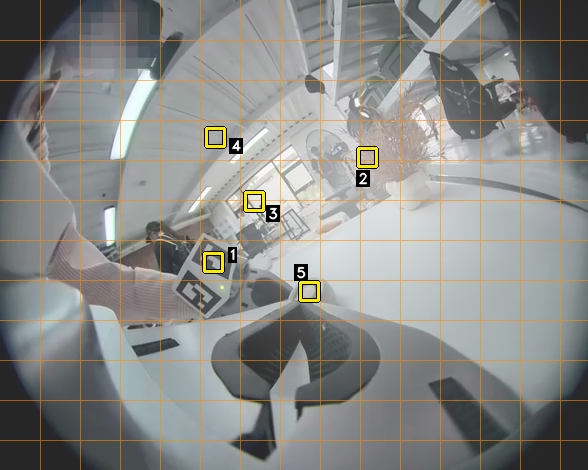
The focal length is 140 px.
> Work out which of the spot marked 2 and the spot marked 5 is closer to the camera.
The spot marked 5 is closer to the camera.
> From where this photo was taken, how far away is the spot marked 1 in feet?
Close to 0.5 feet.
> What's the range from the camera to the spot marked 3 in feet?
Estimated at 13.8 feet.
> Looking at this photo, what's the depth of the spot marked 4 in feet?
7.3 feet, roughly.
